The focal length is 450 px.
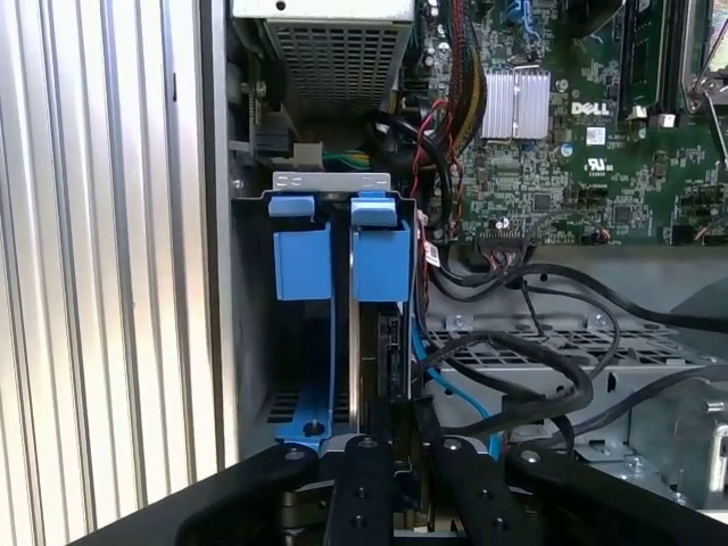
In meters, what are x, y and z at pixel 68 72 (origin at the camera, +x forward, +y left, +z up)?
(0.305, 0.202, 0.142)

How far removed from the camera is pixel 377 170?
255 millimetres

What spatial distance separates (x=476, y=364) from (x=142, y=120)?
0.908ft

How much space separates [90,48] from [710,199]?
0.44 meters

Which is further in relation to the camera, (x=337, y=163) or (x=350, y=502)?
(x=337, y=163)

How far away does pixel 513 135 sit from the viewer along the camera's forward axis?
29.8 centimetres

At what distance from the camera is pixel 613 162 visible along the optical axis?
12.14 inches

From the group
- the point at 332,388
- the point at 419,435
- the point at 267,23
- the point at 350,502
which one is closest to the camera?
the point at 350,502

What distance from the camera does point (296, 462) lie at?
10.1cm

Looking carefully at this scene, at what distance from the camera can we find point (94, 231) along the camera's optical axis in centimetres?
31.9

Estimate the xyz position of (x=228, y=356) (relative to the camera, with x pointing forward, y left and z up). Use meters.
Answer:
(0.164, 0.049, -0.028)

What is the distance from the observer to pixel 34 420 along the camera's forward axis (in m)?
0.33

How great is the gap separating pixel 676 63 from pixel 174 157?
34.6 cm

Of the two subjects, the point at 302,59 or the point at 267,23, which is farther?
the point at 302,59

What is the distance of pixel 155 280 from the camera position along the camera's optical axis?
326mm

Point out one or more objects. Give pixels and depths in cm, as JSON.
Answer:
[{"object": "perforated cage", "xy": [590, 341], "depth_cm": 29.4}, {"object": "green motherboard", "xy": [570, 137], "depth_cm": 30.4}, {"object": "slatted table", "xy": [102, 284], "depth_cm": 32.3}, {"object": "disk", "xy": [383, 353], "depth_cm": 17.5}, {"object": "bright blue carrier", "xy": [379, 256], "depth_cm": 16.5}]

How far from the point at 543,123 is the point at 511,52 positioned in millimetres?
51

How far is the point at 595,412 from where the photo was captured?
9.60 inches
